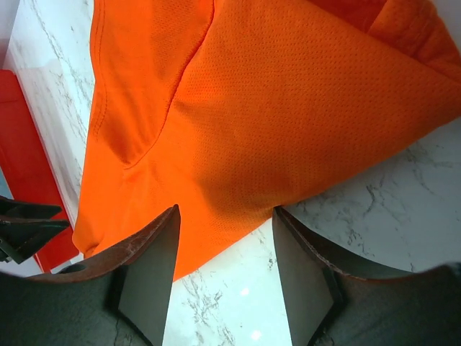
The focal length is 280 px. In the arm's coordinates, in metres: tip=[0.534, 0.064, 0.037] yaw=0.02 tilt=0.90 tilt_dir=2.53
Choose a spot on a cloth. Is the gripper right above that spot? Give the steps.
Cloth: at (238, 107)
Spot straight below the gripper: (234, 208)
Offset right in the image: about 0.003 m
Offset up in the image: about 0.055 m
Image right, in the arm's axes = (cos(yaw), sin(yaw)) = (cos(0.02), sin(0.02)) = (1.000, 0.020)
Image up, in the arm's axes = (-sin(yaw), cos(yaw)) = (-0.020, 1.000)
Move = offset right * image right + offset up * image up = 0.003 * (1.000, 0.020) + 0.055 * (-0.020, 1.000) = (0.002, 0.055) m
Target = tip + move = (0.534, 0.064) + (0.002, 0.055) = (0.536, 0.119) m
Distance to move = sqrt(0.002^2 + 0.055^2) = 0.055 m
Lined up (within 0.02 m)? 0.055 >= 0.02, so no
